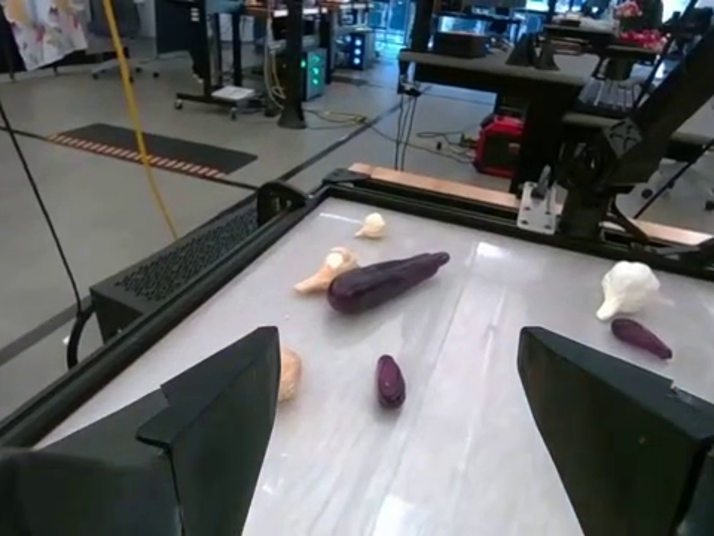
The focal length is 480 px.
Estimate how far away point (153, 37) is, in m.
5.537
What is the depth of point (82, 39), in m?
5.409
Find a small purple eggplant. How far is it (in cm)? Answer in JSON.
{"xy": [628, 329], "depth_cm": 48.3}
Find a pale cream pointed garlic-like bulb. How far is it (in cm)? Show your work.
Position in the image: (631, 285)
Endpoints: (598, 317), (648, 268)
Size in the image = √((648 - 598)² + (317 - 268)²) = 70 px
True size ≈ 7.1 cm
Distance = focal length · true size / size in the image = 480 · 7.1 / 70 = 48.7 cm
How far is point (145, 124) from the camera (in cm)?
388.7
